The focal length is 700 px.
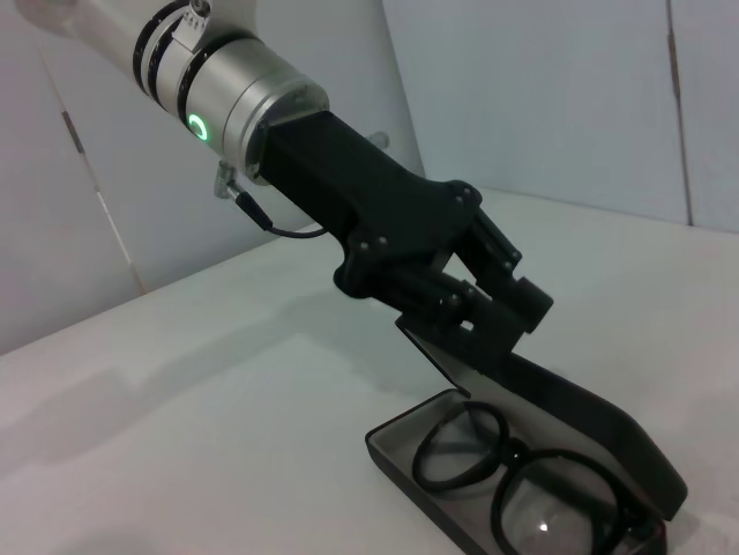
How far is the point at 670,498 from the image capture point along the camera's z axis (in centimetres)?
30.2

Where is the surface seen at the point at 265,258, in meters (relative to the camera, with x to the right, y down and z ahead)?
(-0.128, -0.025, 0.794)

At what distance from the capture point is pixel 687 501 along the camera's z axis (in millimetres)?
342

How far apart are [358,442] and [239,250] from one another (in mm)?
436

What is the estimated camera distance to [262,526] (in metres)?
0.393

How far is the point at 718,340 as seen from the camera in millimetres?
455

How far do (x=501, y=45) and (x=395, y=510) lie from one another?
0.476 metres

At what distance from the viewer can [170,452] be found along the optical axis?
0.481m

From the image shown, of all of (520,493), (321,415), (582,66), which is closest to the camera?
(520,493)

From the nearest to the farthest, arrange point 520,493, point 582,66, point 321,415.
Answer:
point 520,493
point 321,415
point 582,66

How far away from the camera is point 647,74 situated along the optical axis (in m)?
0.571

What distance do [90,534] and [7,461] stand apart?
0.466 feet

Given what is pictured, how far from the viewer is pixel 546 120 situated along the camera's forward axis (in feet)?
2.232

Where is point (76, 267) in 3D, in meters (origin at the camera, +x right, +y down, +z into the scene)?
(-0.313, -0.013, 0.733)

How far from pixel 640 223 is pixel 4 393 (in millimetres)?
591

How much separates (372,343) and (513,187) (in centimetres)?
30.4

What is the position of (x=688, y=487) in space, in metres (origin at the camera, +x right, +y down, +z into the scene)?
(0.154, 0.102, 0.349)

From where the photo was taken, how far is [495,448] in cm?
38.0

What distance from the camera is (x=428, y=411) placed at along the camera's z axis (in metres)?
0.427

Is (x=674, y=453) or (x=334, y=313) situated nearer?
(x=674, y=453)

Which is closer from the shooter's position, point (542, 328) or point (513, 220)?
point (542, 328)

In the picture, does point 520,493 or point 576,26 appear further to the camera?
point 576,26

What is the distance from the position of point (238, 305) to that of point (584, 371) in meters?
0.358
